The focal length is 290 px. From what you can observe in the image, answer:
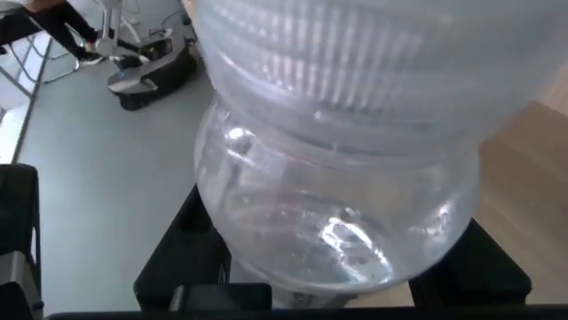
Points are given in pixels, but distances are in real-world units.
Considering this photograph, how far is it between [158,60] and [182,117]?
1.382 ft

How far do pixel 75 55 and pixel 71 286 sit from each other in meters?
2.198

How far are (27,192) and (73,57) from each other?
2877mm

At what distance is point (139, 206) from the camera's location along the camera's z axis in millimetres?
1482

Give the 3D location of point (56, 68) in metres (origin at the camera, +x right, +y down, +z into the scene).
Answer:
(-2.054, -0.825, 2.615)

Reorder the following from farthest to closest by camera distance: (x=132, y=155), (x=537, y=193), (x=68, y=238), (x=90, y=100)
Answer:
(x=90, y=100) → (x=132, y=155) → (x=68, y=238) → (x=537, y=193)

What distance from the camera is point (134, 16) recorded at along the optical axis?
106.83 inches

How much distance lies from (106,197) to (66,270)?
41.0 cm

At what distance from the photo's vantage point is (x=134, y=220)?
1428 mm

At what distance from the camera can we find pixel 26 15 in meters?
2.197

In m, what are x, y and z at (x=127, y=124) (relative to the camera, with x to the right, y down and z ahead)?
(-1.041, -0.234, 1.943)

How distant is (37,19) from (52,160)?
124.9cm

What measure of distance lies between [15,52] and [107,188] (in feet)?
6.446

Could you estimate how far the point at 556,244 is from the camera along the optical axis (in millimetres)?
376

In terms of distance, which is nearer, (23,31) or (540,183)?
(540,183)

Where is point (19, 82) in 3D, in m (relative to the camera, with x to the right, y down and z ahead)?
(-2.170, -0.633, 2.382)

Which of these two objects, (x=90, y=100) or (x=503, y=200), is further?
(x=90, y=100)

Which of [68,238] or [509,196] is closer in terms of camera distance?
[509,196]

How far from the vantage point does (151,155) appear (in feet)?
5.637

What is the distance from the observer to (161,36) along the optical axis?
2126 millimetres

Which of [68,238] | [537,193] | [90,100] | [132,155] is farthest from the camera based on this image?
[90,100]

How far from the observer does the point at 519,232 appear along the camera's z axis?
1.292ft

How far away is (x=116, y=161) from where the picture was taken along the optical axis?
1.725 meters
